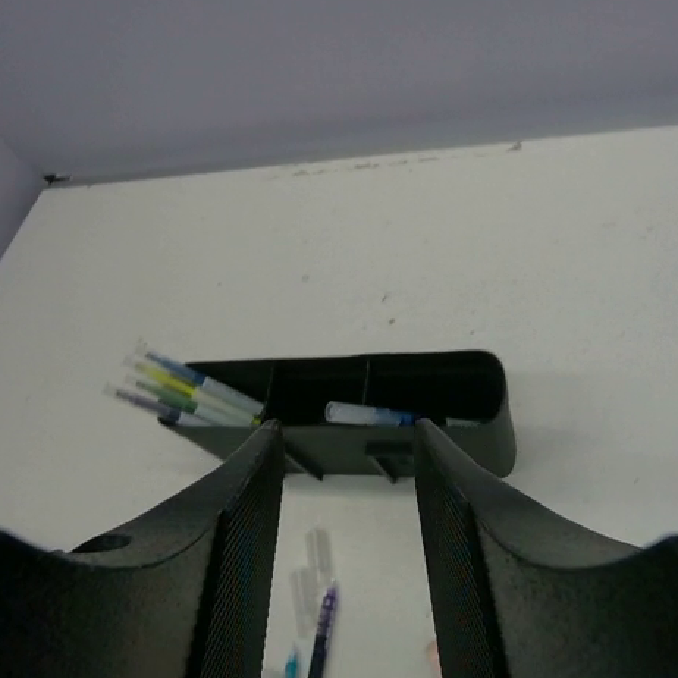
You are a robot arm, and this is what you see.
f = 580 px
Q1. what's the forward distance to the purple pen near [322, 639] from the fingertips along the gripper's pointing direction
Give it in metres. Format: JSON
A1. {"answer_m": 0.016}

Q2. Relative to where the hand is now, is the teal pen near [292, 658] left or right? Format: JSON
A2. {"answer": "left"}

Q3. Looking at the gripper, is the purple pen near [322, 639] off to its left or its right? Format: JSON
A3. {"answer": "left"}

